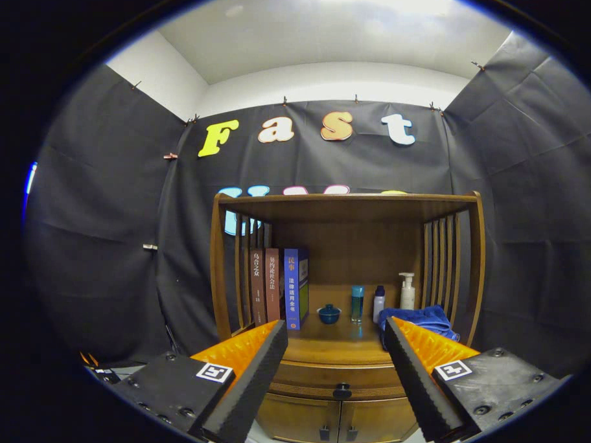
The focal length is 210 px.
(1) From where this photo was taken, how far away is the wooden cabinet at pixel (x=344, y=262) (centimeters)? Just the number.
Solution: 77.9
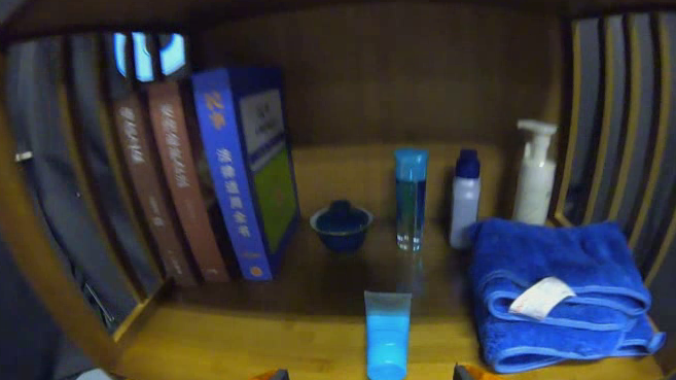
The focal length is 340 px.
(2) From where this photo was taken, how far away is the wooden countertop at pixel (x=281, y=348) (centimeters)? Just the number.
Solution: 28.6
